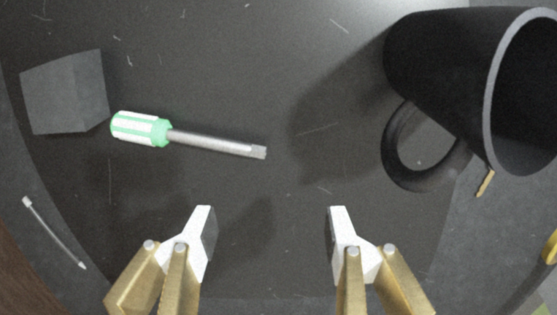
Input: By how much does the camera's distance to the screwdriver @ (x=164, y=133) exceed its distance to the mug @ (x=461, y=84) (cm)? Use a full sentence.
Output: The front-to-back separation from the mug @ (x=461, y=84) back to the screwdriver @ (x=164, y=133) is 9.6 centimeters.
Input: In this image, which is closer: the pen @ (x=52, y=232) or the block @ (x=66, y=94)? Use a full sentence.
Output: Looking at the pen @ (x=52, y=232) and the block @ (x=66, y=94), what sits nearer the lens is the block.
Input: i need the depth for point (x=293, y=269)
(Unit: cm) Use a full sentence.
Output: Seen from the camera, point (x=293, y=269) lies at a depth of 24.1 centimeters.
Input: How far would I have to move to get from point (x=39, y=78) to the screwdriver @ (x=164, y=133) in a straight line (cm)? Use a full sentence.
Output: The Euclidean distance from point (x=39, y=78) to the screwdriver @ (x=164, y=133) measures 12.1 centimeters.
